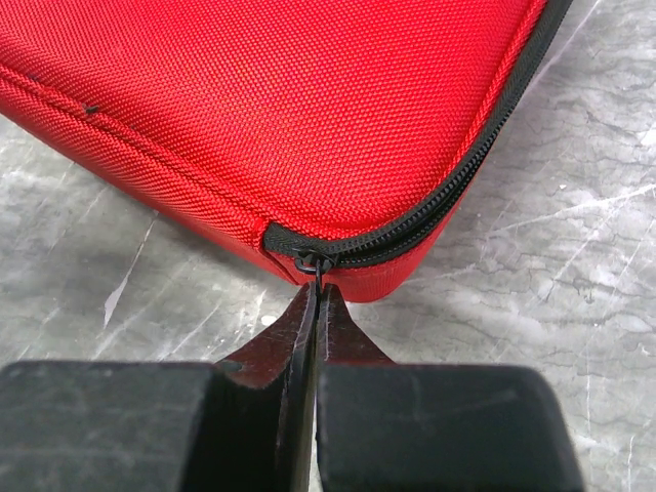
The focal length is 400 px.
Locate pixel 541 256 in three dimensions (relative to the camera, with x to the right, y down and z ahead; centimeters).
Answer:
(10.5, 0.7, 20.6)

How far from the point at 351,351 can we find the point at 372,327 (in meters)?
0.12

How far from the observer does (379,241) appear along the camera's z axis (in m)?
0.12

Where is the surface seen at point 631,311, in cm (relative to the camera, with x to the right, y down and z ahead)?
(14.5, 3.3, 19.5)

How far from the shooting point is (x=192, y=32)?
0.14 metres

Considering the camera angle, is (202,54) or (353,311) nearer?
(202,54)

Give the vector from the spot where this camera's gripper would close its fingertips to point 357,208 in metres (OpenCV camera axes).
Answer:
(0.012, -0.029, -0.029)

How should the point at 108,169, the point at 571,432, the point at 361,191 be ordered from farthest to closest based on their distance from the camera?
the point at 571,432, the point at 108,169, the point at 361,191

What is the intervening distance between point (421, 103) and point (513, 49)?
0.128 feet

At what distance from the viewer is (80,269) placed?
0.736ft

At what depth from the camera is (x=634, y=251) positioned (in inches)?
7.97

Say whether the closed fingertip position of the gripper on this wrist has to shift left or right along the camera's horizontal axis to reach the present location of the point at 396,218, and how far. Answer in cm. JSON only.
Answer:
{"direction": "right", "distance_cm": 2.3}

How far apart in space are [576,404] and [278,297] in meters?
0.15

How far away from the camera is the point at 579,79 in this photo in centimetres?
23.2

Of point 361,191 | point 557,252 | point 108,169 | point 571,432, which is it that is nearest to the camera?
point 361,191

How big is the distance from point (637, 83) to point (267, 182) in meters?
0.23

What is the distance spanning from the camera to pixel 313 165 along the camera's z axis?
0.12m

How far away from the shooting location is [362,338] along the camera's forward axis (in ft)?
0.31

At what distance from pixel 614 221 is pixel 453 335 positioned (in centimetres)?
10.4

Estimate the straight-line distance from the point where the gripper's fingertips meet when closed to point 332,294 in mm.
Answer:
19

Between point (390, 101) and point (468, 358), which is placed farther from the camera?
point (468, 358)

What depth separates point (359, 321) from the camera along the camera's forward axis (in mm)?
204

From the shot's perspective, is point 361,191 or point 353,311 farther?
point 353,311

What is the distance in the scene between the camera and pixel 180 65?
0.14 metres

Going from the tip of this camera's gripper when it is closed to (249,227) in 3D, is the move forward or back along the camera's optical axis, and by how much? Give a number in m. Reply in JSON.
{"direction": "back", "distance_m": 0.024}

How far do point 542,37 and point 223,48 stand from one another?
11.0 centimetres

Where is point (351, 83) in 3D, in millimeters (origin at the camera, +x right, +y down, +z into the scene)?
(5, -52, 130)
